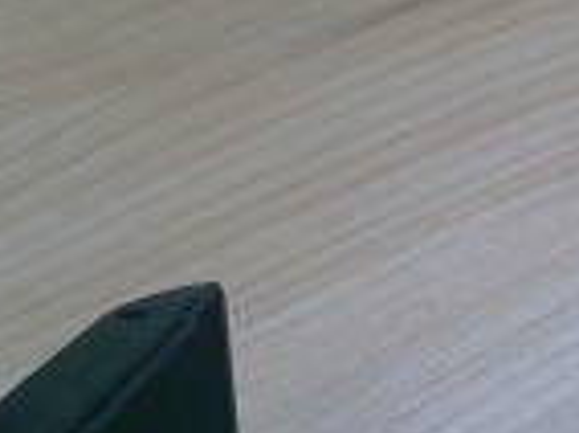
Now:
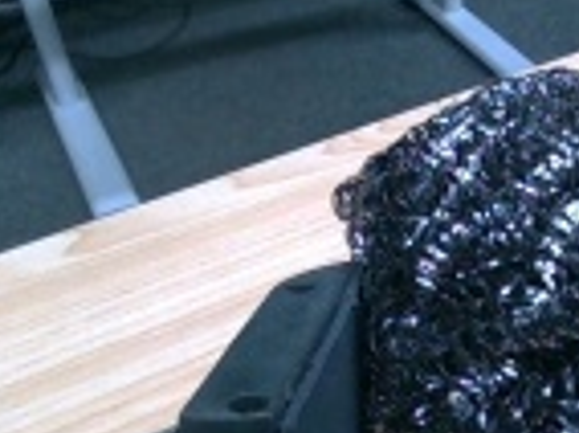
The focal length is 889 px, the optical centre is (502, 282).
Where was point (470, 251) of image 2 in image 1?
moved
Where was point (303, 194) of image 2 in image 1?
out of view
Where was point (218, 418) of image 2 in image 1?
on the gripper
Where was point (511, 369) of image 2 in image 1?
moved
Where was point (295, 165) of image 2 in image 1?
out of view
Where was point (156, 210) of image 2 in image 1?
out of view
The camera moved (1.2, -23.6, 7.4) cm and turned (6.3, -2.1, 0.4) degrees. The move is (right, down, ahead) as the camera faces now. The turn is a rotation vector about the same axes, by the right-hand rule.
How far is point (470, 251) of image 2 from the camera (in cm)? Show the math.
Same point in image 1: it moved, so can't triangulate
Depth by eye ≈ 7.6 cm
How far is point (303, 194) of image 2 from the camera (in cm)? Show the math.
Same point in image 1: out of view, so can't triangulate
Depth by eye ≈ 39.0 cm
